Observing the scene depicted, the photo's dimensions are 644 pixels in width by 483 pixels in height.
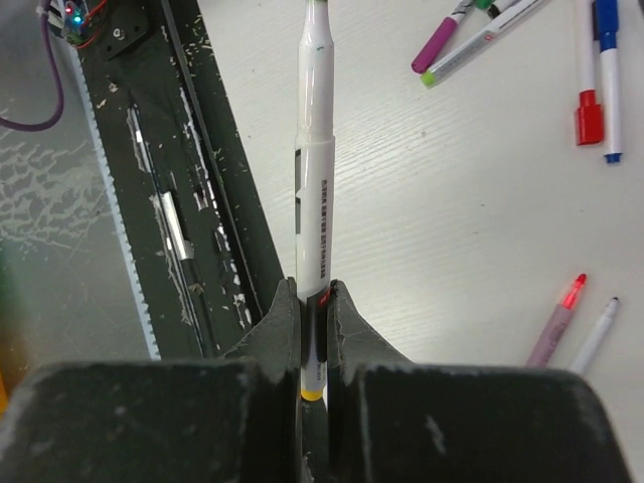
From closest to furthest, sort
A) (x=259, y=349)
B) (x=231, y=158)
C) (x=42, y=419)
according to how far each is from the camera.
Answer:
(x=42, y=419) → (x=259, y=349) → (x=231, y=158)

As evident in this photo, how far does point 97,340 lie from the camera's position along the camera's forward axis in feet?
1.386

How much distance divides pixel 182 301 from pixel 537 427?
0.379m

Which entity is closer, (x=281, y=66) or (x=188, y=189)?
(x=281, y=66)

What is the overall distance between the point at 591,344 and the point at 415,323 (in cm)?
11.6

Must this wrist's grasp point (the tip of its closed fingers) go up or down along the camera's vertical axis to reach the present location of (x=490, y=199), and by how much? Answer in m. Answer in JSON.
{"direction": "up", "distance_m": 0.048}

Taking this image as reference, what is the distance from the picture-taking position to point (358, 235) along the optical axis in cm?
31.9

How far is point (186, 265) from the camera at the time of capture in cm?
37.8

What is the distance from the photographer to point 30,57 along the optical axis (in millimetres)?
456

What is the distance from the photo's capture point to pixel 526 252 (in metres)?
0.274

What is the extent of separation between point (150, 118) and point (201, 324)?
0.694 feet

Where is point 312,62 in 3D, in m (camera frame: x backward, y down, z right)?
(-0.087, -0.040, -0.002)

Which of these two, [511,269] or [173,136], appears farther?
[173,136]

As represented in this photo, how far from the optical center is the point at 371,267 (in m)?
0.315

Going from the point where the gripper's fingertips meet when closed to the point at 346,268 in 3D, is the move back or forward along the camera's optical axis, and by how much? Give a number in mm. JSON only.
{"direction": "forward", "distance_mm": 173}

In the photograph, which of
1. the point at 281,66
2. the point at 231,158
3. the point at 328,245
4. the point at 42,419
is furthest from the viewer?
the point at 231,158

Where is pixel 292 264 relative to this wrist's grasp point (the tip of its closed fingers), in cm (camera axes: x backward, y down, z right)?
(-19.2, 0.2, -2.4)

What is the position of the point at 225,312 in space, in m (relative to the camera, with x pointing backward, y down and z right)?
(-0.364, 0.065, -0.089)

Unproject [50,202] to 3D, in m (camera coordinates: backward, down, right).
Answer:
(-0.445, -0.046, -0.310)

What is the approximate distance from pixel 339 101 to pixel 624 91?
0.641 feet

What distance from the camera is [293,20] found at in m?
0.337

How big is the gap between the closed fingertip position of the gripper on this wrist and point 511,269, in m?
0.187

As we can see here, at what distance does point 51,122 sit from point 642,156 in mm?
555

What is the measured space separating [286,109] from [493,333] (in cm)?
24.6

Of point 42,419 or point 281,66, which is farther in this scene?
point 281,66

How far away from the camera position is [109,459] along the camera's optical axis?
3.0cm

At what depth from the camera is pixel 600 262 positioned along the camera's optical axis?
0.258m
